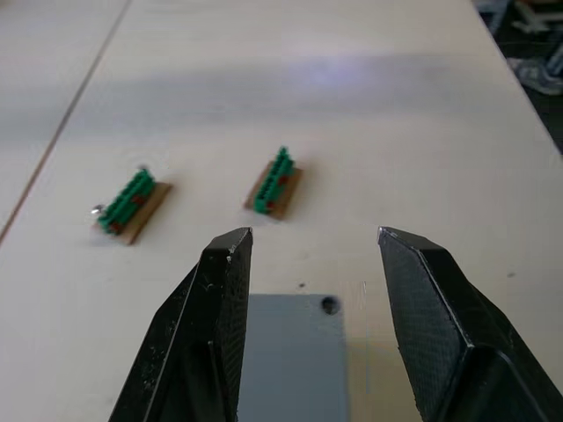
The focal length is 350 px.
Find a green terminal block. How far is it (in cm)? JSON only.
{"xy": [116, 215], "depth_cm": 21.6}
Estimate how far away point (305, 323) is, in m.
0.13
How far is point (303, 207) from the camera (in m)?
0.23
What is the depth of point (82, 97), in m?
0.31
